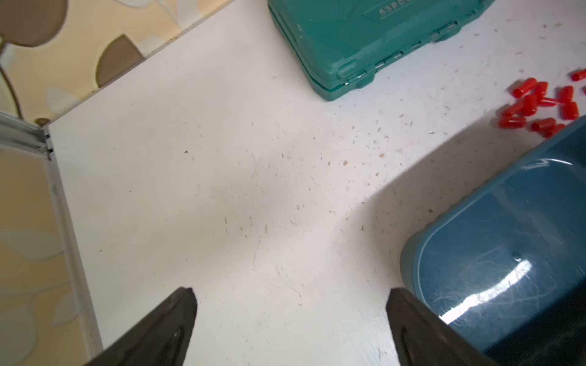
Q1. If the end effector wanted to touch the green case located at (346,37), how should it shift along each of its own axes? Measure in centimeters. A rough figure will do.
A1. 6 cm right, then 12 cm up, then 21 cm forward

